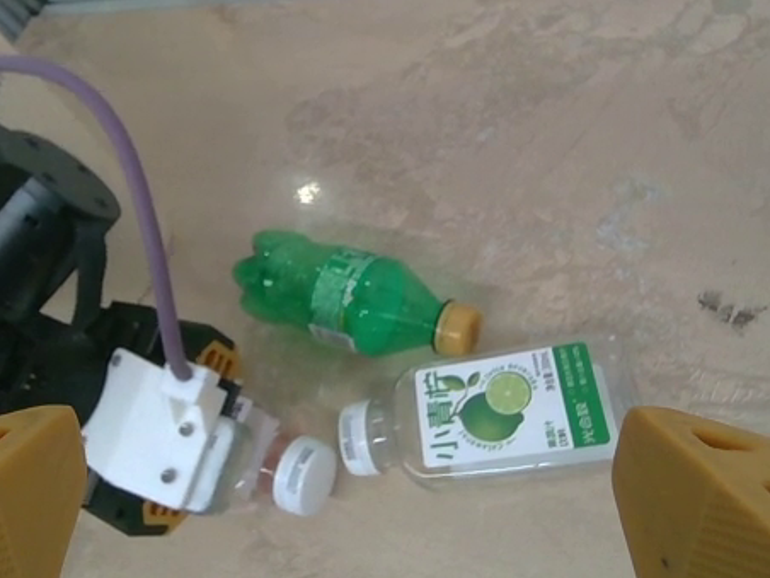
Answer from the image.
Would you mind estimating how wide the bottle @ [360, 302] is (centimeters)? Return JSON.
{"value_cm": 5.7}

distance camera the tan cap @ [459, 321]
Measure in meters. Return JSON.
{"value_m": 0.374}

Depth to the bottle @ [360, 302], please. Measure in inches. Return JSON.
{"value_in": 15.3}

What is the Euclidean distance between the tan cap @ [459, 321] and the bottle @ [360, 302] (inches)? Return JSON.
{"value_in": 2.2}

